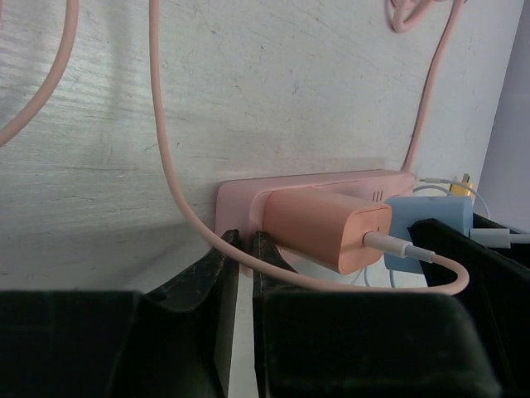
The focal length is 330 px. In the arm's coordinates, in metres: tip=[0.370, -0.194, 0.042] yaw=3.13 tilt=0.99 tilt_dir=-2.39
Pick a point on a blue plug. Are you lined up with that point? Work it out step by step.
Blue plug: at (432, 209)
Going straight down, the gripper lands at: (247, 238)
Gap right in the picture ≈ 0.083 m
Gap up in the picture ≈ 0.007 m
Picture right, in the arm's axes = (cos(yaw), sin(yaw)) = (cos(3.13), sin(3.13)) = (-1.000, 0.012)
Picture up, in the arm's axes = (-sin(yaw), cos(yaw)) = (-0.012, -1.000)
Move = gap right · picture right + gap up · picture up = 0.083 · (-1.000, 0.012) + 0.007 · (-0.012, -1.000) = (-0.083, -0.006) m
Goal = tip + move = (0.370, -0.194) + (-0.083, -0.006) = (0.287, -0.200) m
Length of the move = √((-0.083)² + (-0.006)²) = 0.083 m
Lined up (within 0.02 m)? 0.083 ≥ 0.02, so no
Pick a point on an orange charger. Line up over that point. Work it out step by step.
Orange charger: at (326, 229)
Going straight down, the gripper lands at: (247, 238)
Gap right in the picture ≈ 0.006 m
Gap up in the picture ≈ 0.012 m
Picture right, in the arm's axes = (cos(yaw), sin(yaw)) = (cos(3.13), sin(3.13)) = (-1.000, 0.012)
Picture up, in the arm's axes = (-sin(yaw), cos(yaw)) = (-0.012, -1.000)
Move = gap right · picture right + gap up · picture up = 0.006 · (-1.000, 0.012) + 0.012 · (-0.012, -1.000) = (-0.006, -0.012) m
Goal = tip + move = (0.370, -0.194) + (-0.006, -0.012) = (0.364, -0.206) m
Length of the move = √((-0.006)² + (-0.012)²) = 0.013 m
Lined up to begin with (within 0.02 m)? 0.013 < 0.02, so yes
